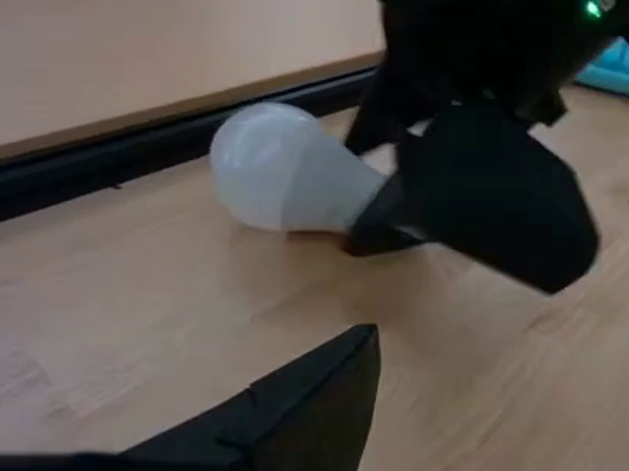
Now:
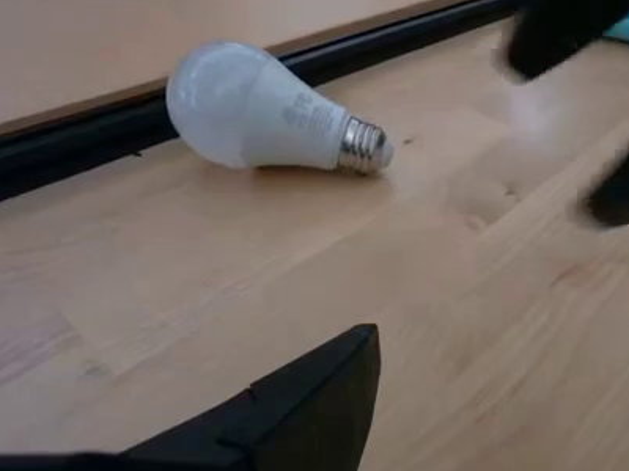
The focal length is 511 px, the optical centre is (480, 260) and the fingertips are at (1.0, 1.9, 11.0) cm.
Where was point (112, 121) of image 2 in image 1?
[99, 153]
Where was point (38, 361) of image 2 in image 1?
out of view
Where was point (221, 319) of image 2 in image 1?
[191, 361]
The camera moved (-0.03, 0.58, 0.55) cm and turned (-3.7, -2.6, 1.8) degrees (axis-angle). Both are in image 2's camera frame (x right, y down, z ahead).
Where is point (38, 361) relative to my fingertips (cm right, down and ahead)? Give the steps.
Match in image 1: out of view, so can't triangulate
Depth: about 15.2 cm
Right of the camera: about -13.3 cm
Down from the camera: about 3.1 cm
Offset = (right, down, depth) - fingertips = (-13.3, 3.1, 15.2) - (1.0, 1.9, 11.0) = (-14.3, 1.2, 4.2) cm
Would closing now pinch that exact spot? no
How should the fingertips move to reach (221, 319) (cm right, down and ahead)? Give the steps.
Match in image 1: (191, 361)
Lens distortion: small, but the shift is too small to rely on once the turn is undone
Depth: about 17.3 cm
Right of the camera = (x - centre x) * depth / focal length = (221 - 480) * 17.3 / 511 = -8.8 cm
Down from the camera = (y - centre y) * depth / focal length = (319 - 260) * 17.3 / 511 = 2.0 cm
Offset = (right, down, depth) - fingertips = (-8.8, 2.0, 17.3) - (1.0, 1.9, 11.0) = (-9.8, 0.1, 6.3) cm
Would closing now pinch that exact spot? no
